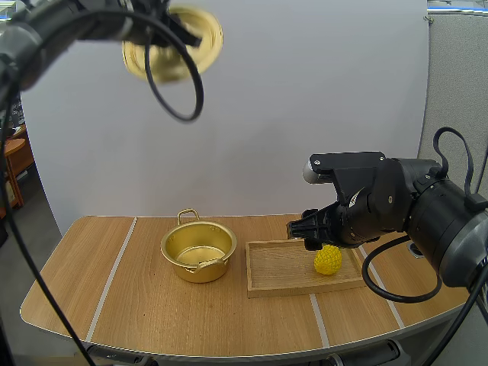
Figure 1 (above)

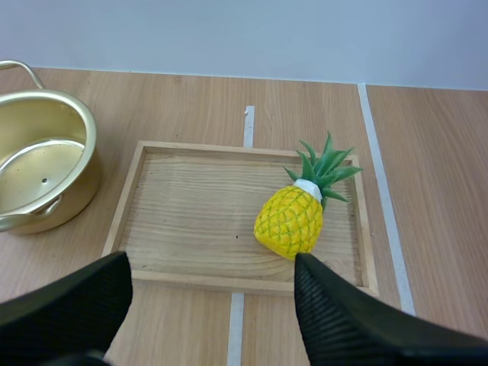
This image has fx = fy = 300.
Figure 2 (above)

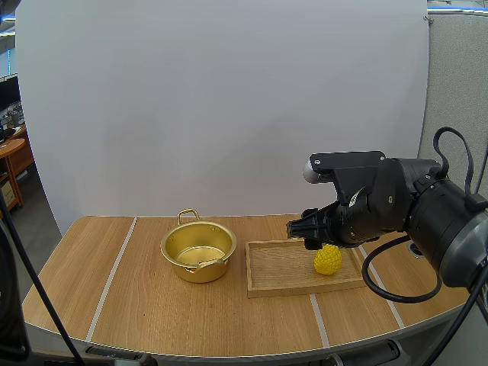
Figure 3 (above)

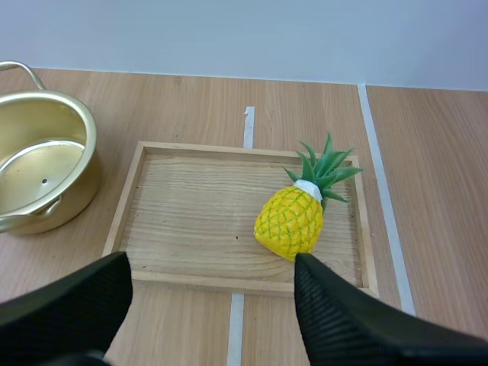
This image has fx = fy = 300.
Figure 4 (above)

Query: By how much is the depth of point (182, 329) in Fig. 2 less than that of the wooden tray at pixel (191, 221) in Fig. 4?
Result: 45 mm
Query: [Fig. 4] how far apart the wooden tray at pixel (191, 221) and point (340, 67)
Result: 303 mm
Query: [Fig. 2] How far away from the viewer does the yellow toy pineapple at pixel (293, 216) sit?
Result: 259 mm
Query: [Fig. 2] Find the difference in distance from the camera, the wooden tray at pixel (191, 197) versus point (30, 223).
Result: 75 mm
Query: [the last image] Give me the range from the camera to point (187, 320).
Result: 275 mm
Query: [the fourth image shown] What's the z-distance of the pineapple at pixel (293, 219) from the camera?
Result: 258 mm
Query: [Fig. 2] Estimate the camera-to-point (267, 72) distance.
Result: 435 mm
